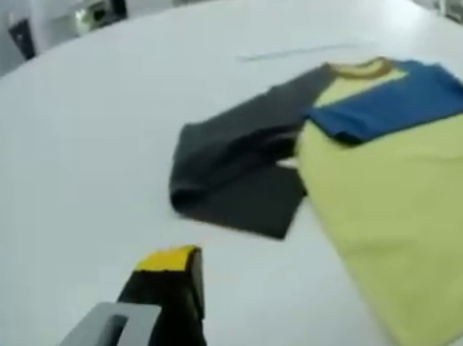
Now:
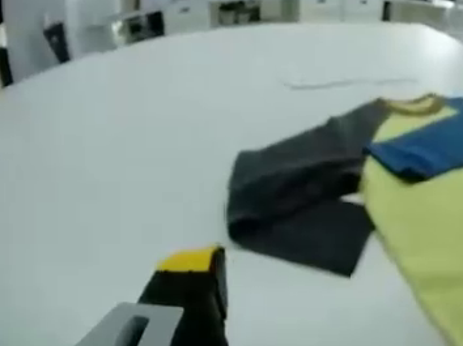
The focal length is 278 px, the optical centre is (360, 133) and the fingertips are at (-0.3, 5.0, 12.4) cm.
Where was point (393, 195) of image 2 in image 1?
[327, 158]
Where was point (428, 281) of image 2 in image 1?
[359, 247]
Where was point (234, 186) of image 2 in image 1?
[177, 157]
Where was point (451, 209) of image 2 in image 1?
[388, 172]
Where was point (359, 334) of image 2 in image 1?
[289, 299]
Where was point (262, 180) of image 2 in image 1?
[202, 150]
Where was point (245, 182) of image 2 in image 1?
[187, 153]
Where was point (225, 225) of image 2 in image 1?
[169, 196]
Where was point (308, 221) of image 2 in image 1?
[244, 188]
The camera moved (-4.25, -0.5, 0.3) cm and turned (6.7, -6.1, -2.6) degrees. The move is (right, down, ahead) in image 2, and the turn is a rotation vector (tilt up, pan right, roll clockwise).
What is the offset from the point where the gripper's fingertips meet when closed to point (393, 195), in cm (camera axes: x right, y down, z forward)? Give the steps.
In image 1: (327, 158)
Lens distortion: small
Without the rotation = (327, 158) rotated by (-6.7, 6.1, 2.6) degrees = (355, 190)
Parallax in x = 355 - 393 = -38 px
Pixels from centre = 355 - 360 = -5 px
Depth = (focal length * move right - pixels from centre * move ahead) / parallax = (278 * (-4.25) - (-5) * 0.3) / (-38) = (-1181.5 - (-1.5)) / (-38) = -1180 / (-38) = 31.1 cm
Right of the camera ≈ 3.7 cm
Down from the camera ≈ 7.1 cm
From the fingertips = (right, down, depth) - fingertips = (3.7, 7.1, 31.1) - (-0.3, 5.0, 12.4) = (4.0, 2.1, 18.7) cm
Would the fingertips close on that exact spot? no
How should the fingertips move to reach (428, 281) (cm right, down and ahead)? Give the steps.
In image 1: (359, 247)
Lens distortion: too large to triangulate
Depth by eye ≈ 21.8 cm
Right of the camera ≈ 6.1 cm
Down from the camera ≈ 13.3 cm
From the fingertips = (right, down, depth) - fingertips = (6.1, 13.3, 21.8) - (-0.3, 5.0, 12.4) = (6.4, 8.3, 9.4) cm
Would the fingertips close on that exact spot? no
